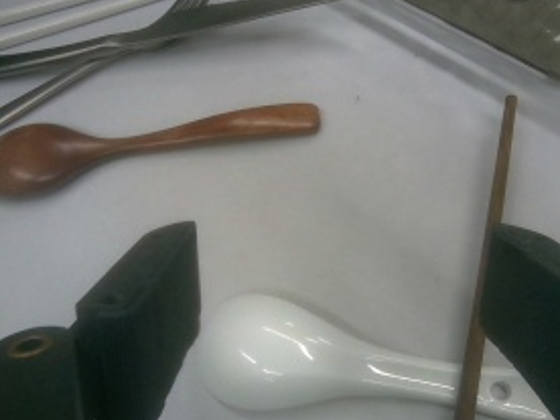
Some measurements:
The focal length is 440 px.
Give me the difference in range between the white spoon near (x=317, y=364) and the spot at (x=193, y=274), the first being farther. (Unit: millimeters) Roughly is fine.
66 mm.
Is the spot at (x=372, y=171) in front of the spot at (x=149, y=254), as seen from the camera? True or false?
False.
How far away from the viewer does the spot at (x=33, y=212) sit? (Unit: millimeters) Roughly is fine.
225 mm.
